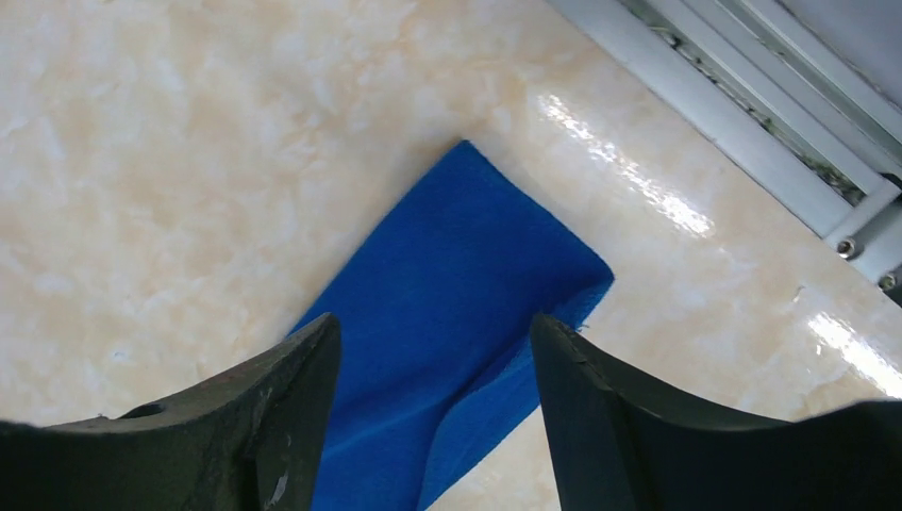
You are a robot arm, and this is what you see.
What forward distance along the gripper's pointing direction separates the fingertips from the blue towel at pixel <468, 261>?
71 mm more.

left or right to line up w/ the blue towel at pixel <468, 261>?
Easy: right.

